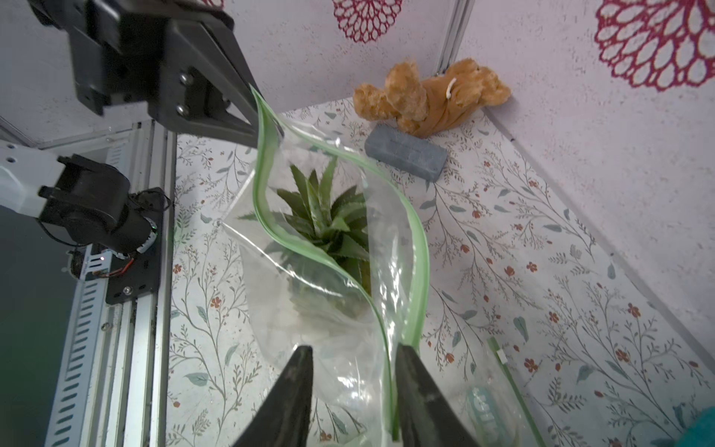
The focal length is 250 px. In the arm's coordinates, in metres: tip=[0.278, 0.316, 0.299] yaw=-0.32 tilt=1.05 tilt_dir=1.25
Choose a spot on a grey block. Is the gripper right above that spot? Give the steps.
Grey block: at (406, 157)
Spot straight below the gripper: (353, 388)
Error right in the picture ≈ 0.099 m
Error up in the picture ≈ 0.362 m
Picture right, in the arm's axes = (cos(yaw), sin(yaw)) = (cos(-0.32), sin(-0.32)) = (0.949, -0.315)
Picture up, in the arm's axes = (-sin(yaw), cos(yaw)) = (0.315, 0.949)
Move = error right × picture right + error up × picture up = 0.099 × (0.949, -0.315) + 0.362 × (0.315, 0.949) = (0.208, 0.312) m
Target = tip + move = (0.278, 0.316) + (0.208, 0.312) = (0.486, 0.628) m
Distance to move = √(0.208² + 0.312²) = 0.375 m
Lined up (within 0.02 m)? 0.375 ≥ 0.02, so no
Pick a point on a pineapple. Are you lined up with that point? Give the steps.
Pineapple: at (329, 221)
Spot straight below the gripper: (353, 388)
Error right in the picture ≈ -0.021 m
Error up in the picture ≈ 0.099 m
Picture right, in the arm's axes = (cos(yaw), sin(yaw)) = (cos(-0.32), sin(-0.32)) = (0.949, -0.315)
Picture up, in the arm's axes = (-sin(yaw), cos(yaw)) = (0.315, 0.949)
Move = error right × picture right + error up × picture up = -0.021 × (0.949, -0.315) + 0.099 × (0.315, 0.949) = (0.011, 0.101) m
Target = tip + move = (0.278, 0.316) + (0.011, 0.101) = (0.289, 0.417) m
Distance to move = √(0.011² + 0.101²) = 0.102 m
Lined up (within 0.02 m)? 0.102 ≥ 0.02, so no
